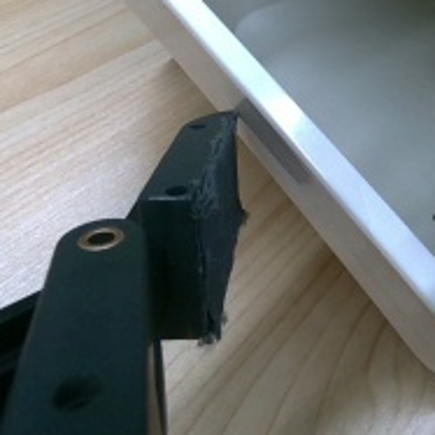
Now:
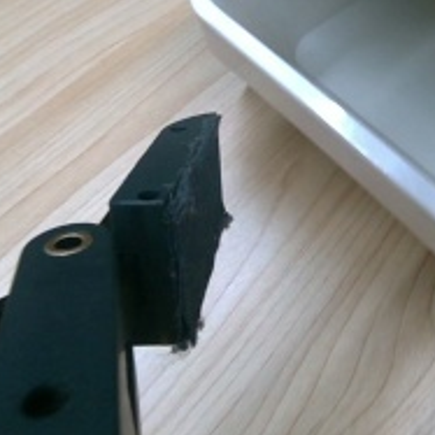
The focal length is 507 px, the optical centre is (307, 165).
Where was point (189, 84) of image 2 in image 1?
[105, 44]
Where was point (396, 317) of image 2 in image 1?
[322, 374]
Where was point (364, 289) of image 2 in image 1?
[286, 333]
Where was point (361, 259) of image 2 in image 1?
[288, 293]
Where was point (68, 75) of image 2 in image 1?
out of view
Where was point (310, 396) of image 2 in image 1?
out of view
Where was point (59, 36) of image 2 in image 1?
out of view
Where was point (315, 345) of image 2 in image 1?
[212, 402]
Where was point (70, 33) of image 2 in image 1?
out of view
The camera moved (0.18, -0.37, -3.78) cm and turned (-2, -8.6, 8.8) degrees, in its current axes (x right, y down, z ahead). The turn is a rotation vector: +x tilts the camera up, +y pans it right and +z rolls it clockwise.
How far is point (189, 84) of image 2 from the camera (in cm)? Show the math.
Same point in image 1: (105, 44)
Lens distortion: small
With the camera's turn undone = (105, 44) rotated by (2, 8.6, -8.8) degrees = (171, 57)
Parallax in y = 57 - 84 = -27 px
Pixels from centre = 57 - 165 = -108 px
Depth = (focal length × move down - pixels from centre × move ahead) / parallax = (507 × (-0.37) - (-108) × (-3.78)) / (-27) = (-187.59 - 408.24) / (-27) = -595.83 / (-27) = 22.1 cm
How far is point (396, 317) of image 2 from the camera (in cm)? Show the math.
Same point in image 1: (322, 374)
Lens distortion: small
With the camera's turn undone = (322, 374) rotated by (2, 8.6, -8.8) degrees = (429, 347)
Parallax in x = 429 - 396 = 33 px
Pixels from centre = 429 - 307 = 122 px
Depth = (focal length × move right - pixels from centre × move ahead) / parallax = (507 × 0.18 - 122 × (-3.78)) / 33 = (91.26 - (-461.16)) / 33 = 552.42 / 33 = 16.7 cm
